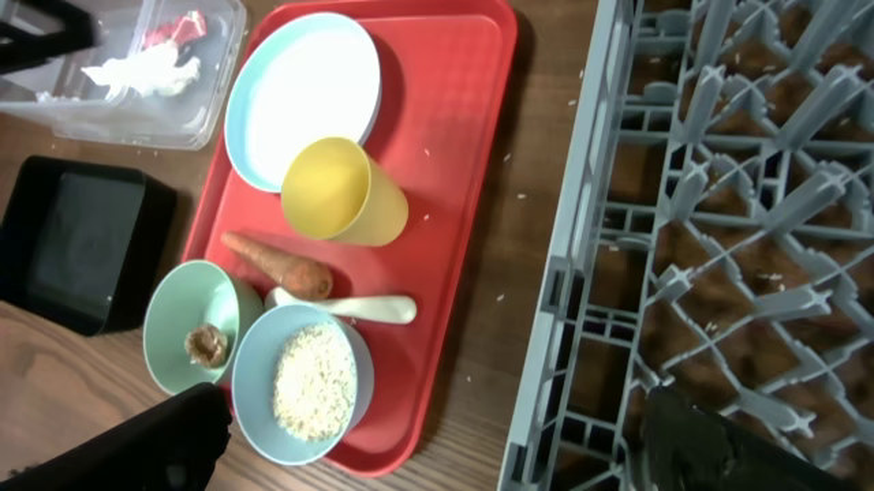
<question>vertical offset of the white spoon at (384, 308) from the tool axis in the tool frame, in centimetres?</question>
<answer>12.5cm down.</answer>
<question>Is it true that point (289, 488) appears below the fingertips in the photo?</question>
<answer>Yes.</answer>
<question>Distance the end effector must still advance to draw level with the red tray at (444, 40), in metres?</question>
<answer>0.363m.</answer>
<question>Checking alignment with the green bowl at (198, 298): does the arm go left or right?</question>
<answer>Left.</answer>
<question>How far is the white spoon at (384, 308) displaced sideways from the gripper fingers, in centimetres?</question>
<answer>4.0cm left.</answer>
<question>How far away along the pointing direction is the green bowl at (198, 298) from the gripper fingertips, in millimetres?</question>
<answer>301mm.</answer>
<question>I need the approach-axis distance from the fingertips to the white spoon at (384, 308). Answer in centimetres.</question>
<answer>23.2cm.</answer>
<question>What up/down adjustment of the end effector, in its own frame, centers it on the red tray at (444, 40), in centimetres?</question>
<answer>7.4cm up.</answer>
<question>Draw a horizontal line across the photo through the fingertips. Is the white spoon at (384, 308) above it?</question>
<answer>Yes.</answer>
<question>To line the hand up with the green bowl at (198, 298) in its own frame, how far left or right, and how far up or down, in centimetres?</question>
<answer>23.3cm left / 15.8cm down.</answer>
